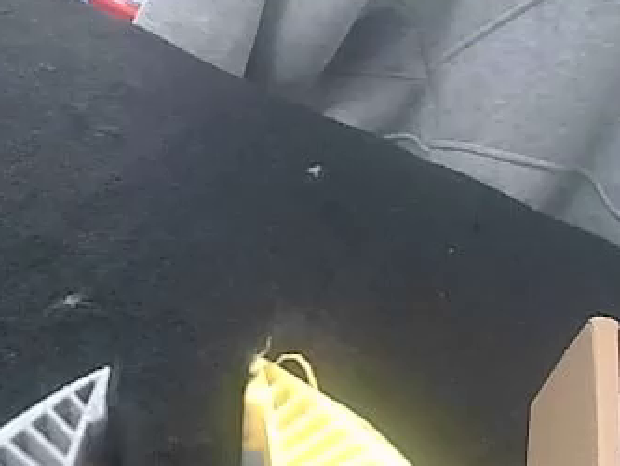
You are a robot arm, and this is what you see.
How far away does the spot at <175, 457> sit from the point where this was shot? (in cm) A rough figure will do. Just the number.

28

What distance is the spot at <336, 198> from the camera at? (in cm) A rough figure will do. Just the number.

44

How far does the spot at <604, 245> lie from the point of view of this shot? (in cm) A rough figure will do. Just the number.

49

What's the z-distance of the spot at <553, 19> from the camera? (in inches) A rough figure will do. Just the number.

23

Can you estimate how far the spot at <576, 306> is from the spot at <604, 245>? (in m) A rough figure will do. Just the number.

0.07

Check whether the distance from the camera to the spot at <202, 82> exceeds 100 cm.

nope

